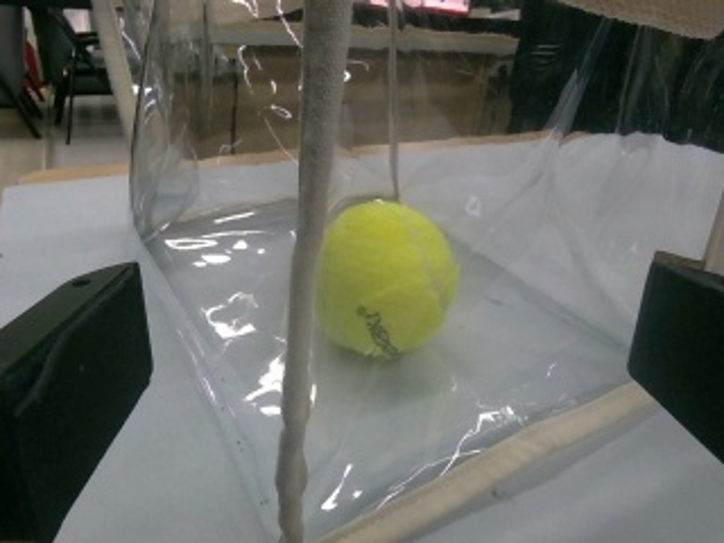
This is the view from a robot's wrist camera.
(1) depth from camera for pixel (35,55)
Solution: 94.4 inches
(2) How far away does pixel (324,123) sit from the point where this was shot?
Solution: 3.3 inches
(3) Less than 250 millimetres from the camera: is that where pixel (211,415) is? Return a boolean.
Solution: true
